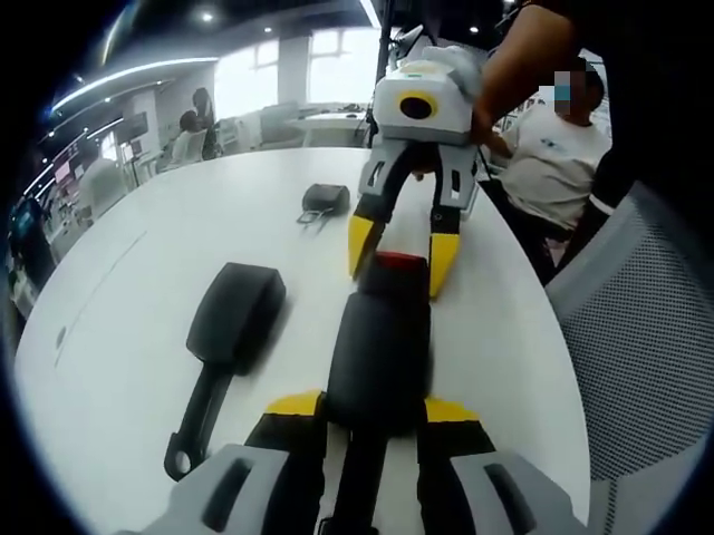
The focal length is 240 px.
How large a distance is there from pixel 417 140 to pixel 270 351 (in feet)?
0.684

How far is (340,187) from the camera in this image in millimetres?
272

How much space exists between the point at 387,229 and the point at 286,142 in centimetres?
340.7

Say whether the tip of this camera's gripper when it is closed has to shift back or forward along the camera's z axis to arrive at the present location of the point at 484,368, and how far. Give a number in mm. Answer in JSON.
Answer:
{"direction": "forward", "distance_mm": 24}

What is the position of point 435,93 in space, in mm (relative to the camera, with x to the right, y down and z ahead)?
(53, -149, 129)

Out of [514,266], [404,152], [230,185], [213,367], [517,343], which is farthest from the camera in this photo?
[230,185]

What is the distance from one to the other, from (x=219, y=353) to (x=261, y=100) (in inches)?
191.57

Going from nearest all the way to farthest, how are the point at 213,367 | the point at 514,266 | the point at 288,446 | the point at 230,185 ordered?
the point at 288,446 < the point at 213,367 < the point at 514,266 < the point at 230,185

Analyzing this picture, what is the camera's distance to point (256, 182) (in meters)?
0.362

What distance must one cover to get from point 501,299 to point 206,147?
356.5 centimetres

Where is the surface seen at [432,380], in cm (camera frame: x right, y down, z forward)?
(4.1, 5.6, 13.4)

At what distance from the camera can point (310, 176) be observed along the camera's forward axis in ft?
1.238

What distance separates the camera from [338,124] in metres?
1.631

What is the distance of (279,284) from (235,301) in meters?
0.034

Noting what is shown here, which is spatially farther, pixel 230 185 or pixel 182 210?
pixel 230 185

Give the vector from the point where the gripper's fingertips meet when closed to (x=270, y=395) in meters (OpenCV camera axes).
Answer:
(-0.058, 0.003, 0.004)

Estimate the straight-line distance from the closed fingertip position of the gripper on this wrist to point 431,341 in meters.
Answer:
0.061

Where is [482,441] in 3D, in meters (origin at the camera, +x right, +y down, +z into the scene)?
(0.042, 0.055, 0.064)

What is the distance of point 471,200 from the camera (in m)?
0.169

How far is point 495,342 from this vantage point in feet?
0.508

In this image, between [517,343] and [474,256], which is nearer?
[517,343]

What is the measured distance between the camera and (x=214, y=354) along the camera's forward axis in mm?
117

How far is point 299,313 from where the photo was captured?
16.4 cm

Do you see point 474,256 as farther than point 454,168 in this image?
Yes

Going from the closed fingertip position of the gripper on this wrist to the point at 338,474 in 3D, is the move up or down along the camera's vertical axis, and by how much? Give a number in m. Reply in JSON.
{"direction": "down", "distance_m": 0.031}

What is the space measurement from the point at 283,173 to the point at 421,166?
293mm

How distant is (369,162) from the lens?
0.198m
